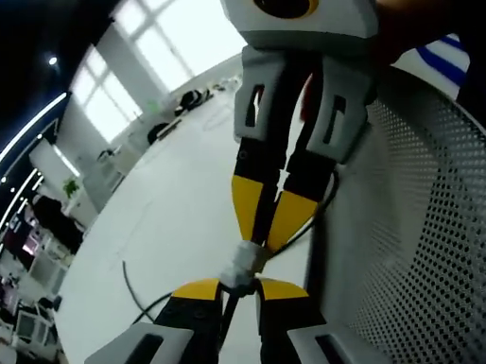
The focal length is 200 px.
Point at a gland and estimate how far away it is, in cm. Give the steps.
Location: (241, 262)
Endpoints: (231, 258), (255, 273)
Size in the image = sqrt((255 - 231)**2 + (273 - 258)**2) = 28 px
Physical size ~ 1.5 cm
Distance = focal length * physical size / size in the image = 200 * 1.5 / 28 = 10.7 cm
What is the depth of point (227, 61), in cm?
207.9
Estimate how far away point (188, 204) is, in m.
0.538
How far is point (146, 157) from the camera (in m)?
1.227
